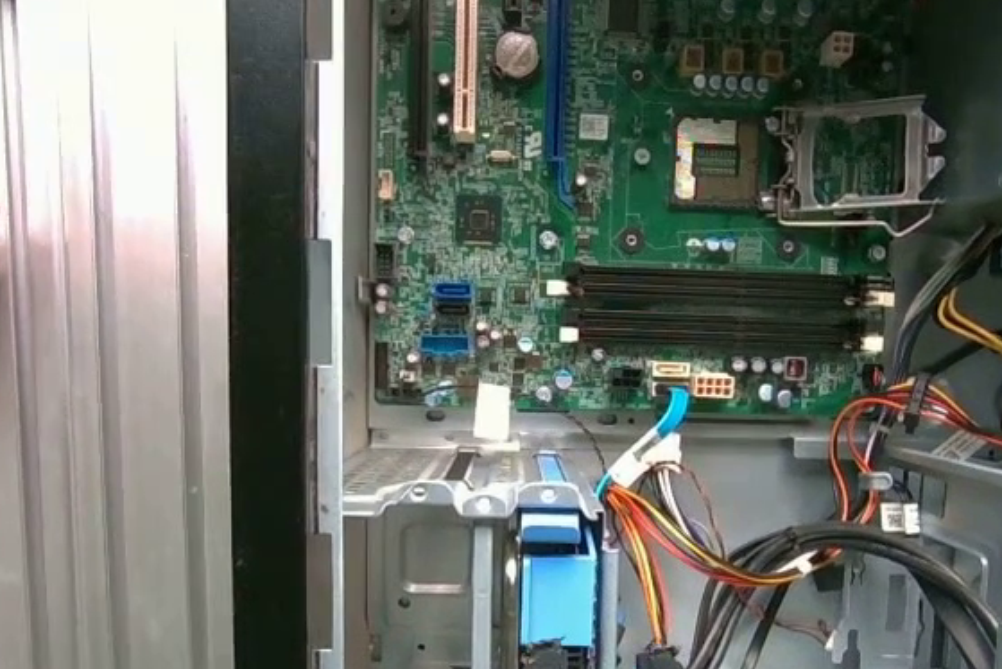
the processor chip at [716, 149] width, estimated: 3.9 centimeters
